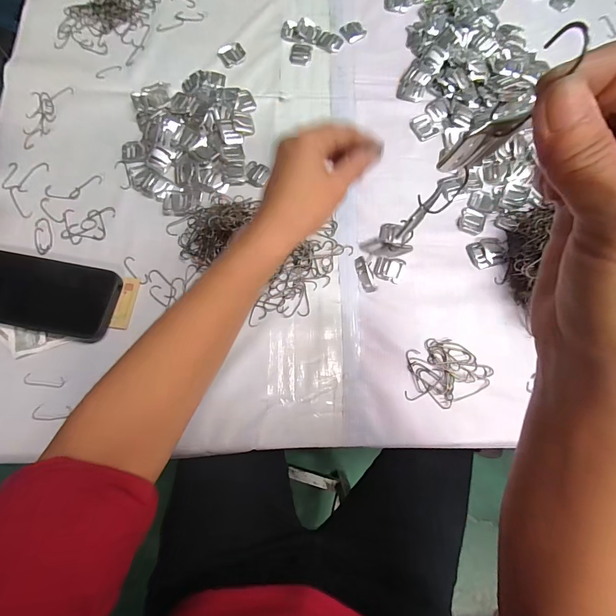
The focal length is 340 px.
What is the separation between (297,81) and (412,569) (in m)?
0.64

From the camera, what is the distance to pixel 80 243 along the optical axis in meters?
0.41

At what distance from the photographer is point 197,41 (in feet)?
1.67

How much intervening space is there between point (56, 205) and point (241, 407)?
34.0 centimetres

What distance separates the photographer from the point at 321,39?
1.669ft

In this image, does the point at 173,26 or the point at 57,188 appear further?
the point at 173,26

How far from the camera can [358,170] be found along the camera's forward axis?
27.1cm

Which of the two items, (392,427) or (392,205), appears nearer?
(392,427)

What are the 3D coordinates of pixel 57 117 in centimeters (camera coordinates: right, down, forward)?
(-34.2, -26.0, 46.2)

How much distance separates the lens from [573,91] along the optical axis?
0.350 feet

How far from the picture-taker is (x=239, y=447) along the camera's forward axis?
359 mm

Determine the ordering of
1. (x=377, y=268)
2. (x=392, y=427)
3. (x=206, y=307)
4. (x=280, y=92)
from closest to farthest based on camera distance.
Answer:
1. (x=206, y=307)
2. (x=392, y=427)
3. (x=377, y=268)
4. (x=280, y=92)

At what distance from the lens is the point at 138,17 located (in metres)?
0.51

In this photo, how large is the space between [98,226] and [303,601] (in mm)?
451

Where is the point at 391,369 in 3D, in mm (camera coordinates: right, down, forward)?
(95, 70, 384)

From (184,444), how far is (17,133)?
18.10 inches

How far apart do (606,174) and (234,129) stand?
1.443ft

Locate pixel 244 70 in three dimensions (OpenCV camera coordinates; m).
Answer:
(-0.093, -0.344, 0.491)

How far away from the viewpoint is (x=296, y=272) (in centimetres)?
40.5

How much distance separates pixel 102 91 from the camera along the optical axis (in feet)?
1.54

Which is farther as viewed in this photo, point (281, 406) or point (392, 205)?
point (392, 205)

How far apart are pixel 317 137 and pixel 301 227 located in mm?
68

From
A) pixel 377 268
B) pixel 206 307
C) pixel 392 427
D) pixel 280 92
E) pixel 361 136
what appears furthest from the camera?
pixel 280 92
